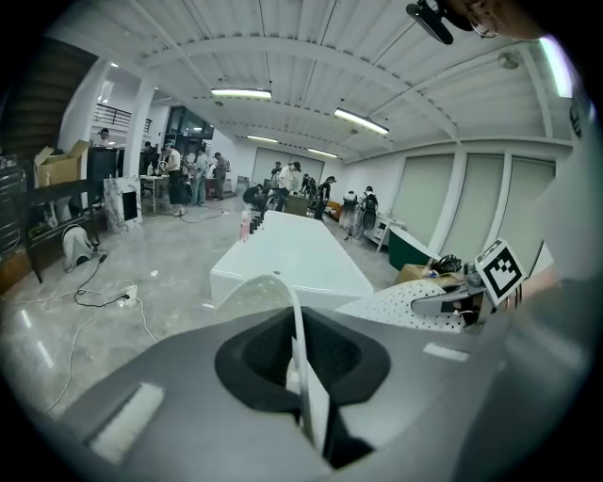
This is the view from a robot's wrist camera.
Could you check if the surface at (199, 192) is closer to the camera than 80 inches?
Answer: No
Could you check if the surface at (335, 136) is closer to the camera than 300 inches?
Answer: Yes
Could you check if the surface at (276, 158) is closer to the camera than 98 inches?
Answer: No
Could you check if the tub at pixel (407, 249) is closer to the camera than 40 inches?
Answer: No
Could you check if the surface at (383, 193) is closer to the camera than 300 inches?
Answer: Yes
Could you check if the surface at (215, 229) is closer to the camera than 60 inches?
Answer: No
